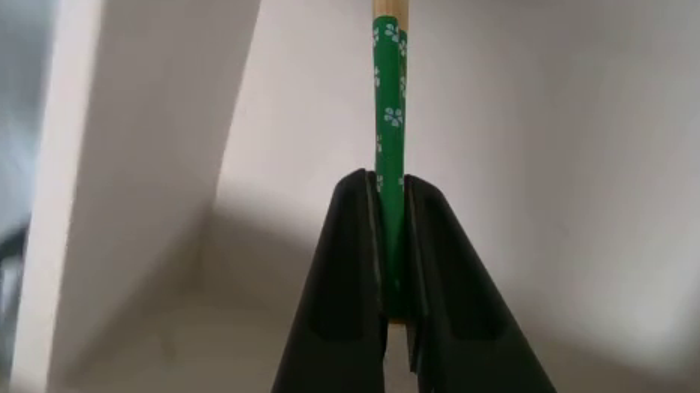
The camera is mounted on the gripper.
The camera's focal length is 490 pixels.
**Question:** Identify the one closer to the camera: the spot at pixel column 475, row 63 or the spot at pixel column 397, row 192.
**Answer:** The spot at pixel column 397, row 192.

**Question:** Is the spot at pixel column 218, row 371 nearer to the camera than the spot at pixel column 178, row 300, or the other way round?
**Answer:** The spot at pixel column 218, row 371.

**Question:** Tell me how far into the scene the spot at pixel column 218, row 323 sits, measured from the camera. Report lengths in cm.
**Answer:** Approx. 30.9cm.

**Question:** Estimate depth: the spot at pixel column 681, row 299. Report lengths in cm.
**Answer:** Approx. 29.7cm.

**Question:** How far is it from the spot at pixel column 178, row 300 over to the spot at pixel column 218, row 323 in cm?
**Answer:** Approx. 3.1cm.

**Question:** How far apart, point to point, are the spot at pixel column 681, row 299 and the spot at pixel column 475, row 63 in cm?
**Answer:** Approx. 19.1cm.

